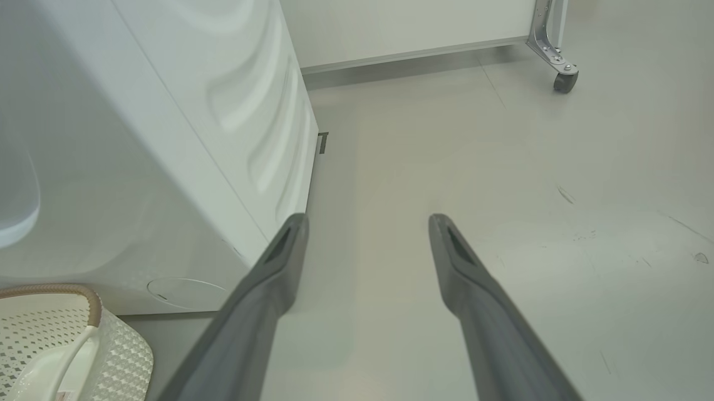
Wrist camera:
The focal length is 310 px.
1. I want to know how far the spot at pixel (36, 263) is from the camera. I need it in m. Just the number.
0.346
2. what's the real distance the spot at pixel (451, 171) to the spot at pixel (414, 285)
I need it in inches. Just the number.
11.0
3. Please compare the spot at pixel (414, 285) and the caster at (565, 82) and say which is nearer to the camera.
spot at pixel (414, 285)
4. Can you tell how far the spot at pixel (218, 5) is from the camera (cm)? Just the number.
35.1
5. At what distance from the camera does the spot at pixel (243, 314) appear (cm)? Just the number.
6.9
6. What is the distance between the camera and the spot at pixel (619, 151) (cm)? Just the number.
60.3
